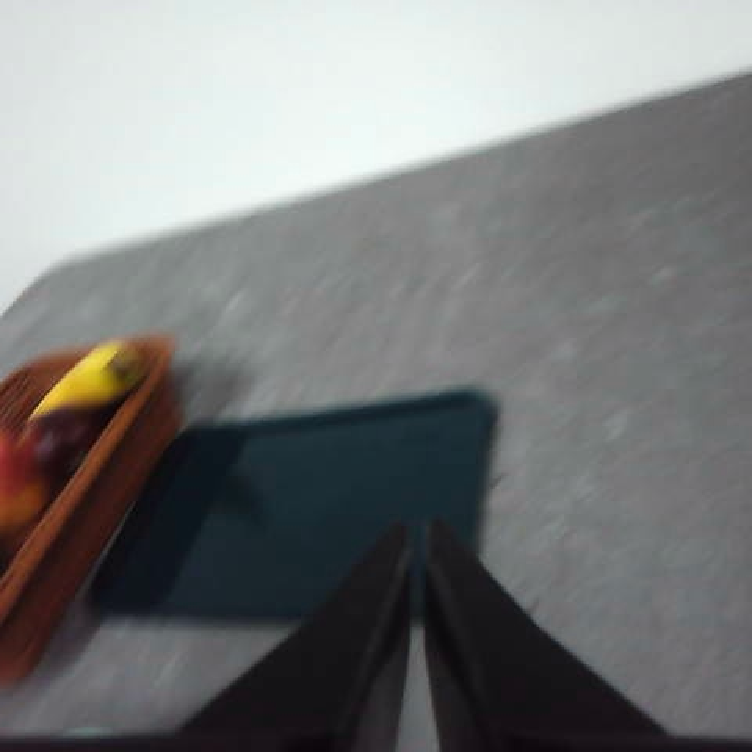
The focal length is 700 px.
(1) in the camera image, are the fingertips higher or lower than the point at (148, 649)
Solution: Higher.
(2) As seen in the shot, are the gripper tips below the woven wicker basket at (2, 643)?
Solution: No.
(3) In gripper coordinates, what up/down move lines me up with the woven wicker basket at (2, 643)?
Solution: 22.7 centimetres down.
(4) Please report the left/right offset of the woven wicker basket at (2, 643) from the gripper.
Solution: 24.3 centimetres left.
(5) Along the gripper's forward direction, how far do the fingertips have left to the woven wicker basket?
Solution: ~22.9 centimetres.
